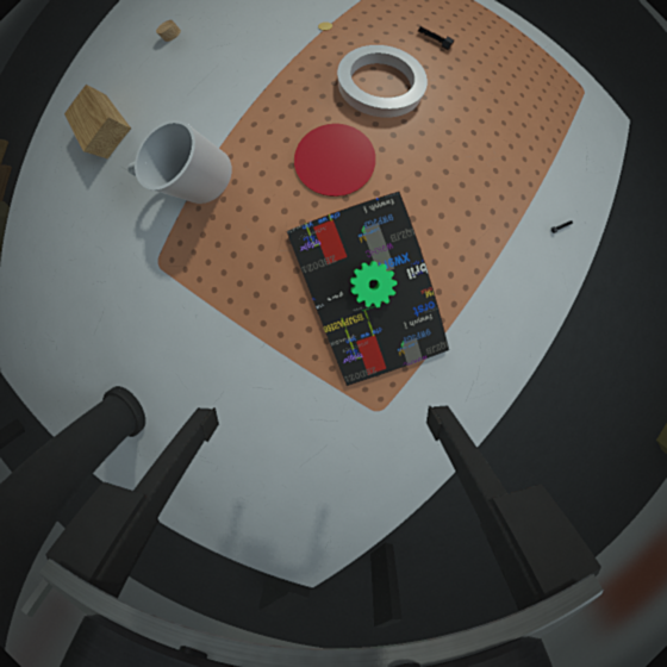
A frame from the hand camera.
What's the camera depth reading for the bolt at [560, 226]?
Answer: 27.6 cm.
I'd like the distance from the camera to the book at [338, 311].
Answer: 31.6 cm.
Range to the coaster at [335, 160]?
Answer: 27.8 cm.
From the camera, how far is the mug at [172, 157]?
Answer: 25.0 cm.
Is it the case that the gear at [374, 293] is closer to the camera than point [350, 535]?
Answer: Yes.
Is point [254, 575] located more distant from the camera compared to point [228, 347]?
Answer: Yes.
Where along the depth axis is the coin at [325, 26], counting from the camera?
Answer: 22.2 cm.
